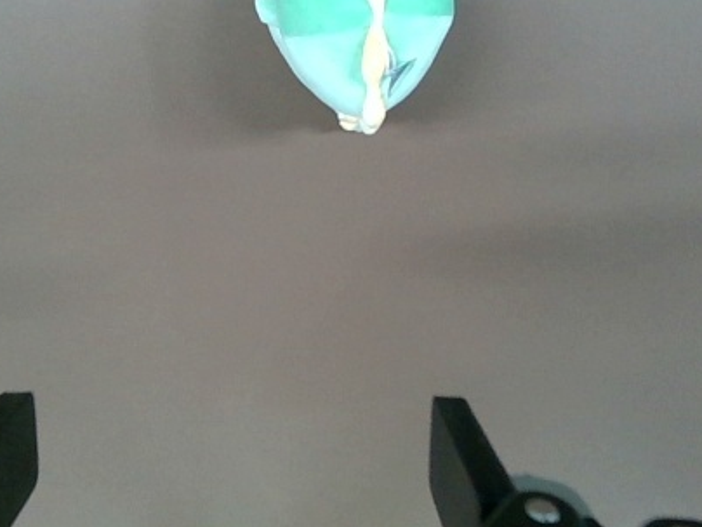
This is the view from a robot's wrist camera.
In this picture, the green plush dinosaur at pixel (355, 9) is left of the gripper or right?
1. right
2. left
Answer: 1
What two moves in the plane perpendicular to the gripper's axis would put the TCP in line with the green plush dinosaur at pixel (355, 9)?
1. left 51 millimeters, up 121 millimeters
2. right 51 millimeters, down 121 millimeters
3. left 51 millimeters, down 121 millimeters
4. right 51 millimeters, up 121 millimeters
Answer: 4
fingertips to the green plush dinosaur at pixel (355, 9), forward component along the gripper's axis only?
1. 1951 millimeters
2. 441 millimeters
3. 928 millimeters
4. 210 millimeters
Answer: 4
